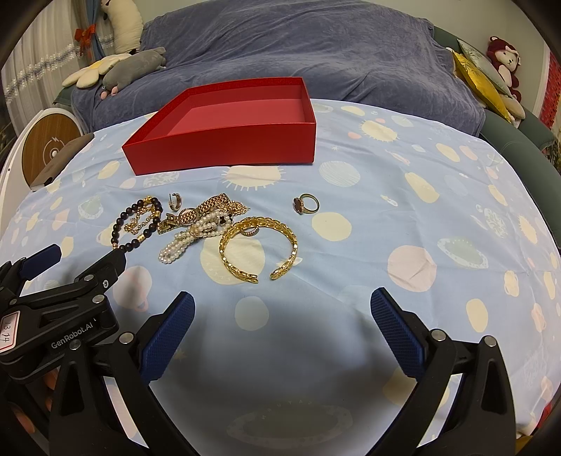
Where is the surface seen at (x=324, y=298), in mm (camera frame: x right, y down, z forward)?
(30, 49, 141)

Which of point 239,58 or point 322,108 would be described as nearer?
point 322,108

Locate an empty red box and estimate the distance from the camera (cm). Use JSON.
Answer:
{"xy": [224, 151], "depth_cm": 22.2}

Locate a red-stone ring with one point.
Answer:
[305,204]

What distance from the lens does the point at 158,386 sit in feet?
0.32

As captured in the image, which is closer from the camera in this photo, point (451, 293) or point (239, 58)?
point (451, 293)

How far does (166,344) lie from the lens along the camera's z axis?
0.07 metres

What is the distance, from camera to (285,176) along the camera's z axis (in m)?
0.23

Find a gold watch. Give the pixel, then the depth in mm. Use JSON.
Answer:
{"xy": [196, 210], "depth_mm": 194}

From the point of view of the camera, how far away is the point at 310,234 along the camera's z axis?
0.584ft

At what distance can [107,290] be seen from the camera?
139 mm

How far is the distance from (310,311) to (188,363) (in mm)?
90

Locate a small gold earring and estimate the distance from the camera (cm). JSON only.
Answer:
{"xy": [174, 201], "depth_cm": 20.6}

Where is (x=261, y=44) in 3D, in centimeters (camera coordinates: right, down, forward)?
(-10.3, -97.0, 83.5)

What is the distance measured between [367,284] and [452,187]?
203 millimetres

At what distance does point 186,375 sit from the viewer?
0.348 ft

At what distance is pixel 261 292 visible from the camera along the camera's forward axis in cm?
14.5

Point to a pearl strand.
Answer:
[185, 242]

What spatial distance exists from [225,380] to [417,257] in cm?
17.4

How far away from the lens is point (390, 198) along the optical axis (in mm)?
203

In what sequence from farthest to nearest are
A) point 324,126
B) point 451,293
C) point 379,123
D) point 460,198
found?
point 379,123 → point 324,126 → point 460,198 → point 451,293

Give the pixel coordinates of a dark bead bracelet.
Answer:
(120, 224)

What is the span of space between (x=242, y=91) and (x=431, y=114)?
818mm
